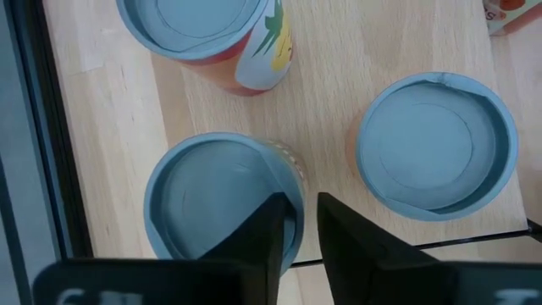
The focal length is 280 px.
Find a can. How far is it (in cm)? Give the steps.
Position in the image: (218, 174)
Endpoints: (146, 189), (303, 208)
Span in pixels = √((303 - 146)² + (208 - 189)²) = 158 px
Physical span ≈ 6.5 cm
Depth = focal length · physical span / span in pixels = 280 · 6.5 / 158 = 11.5 cm
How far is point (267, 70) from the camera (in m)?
0.146
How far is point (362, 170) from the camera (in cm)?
12.3
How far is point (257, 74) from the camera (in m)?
0.143
